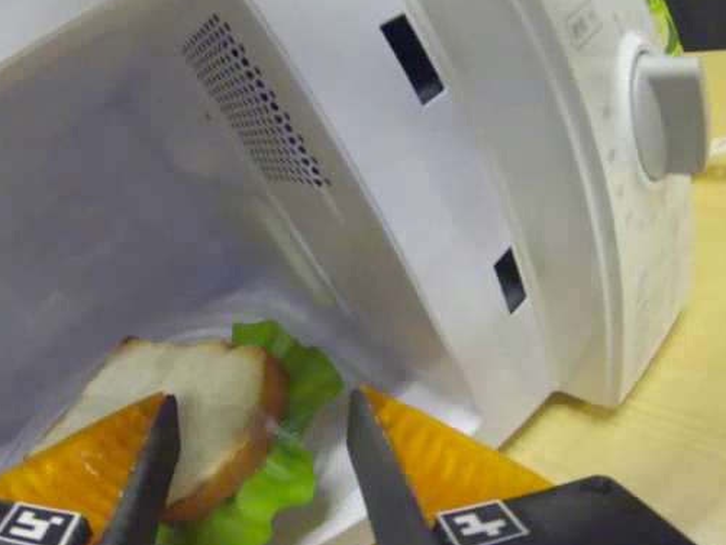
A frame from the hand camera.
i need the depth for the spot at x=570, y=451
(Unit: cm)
19.0 cm

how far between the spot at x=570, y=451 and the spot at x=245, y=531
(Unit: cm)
15.4 cm

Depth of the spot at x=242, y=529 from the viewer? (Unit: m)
0.110 m

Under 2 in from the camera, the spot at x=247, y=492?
No

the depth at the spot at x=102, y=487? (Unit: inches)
3.2 in

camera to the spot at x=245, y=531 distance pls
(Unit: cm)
11.0 cm

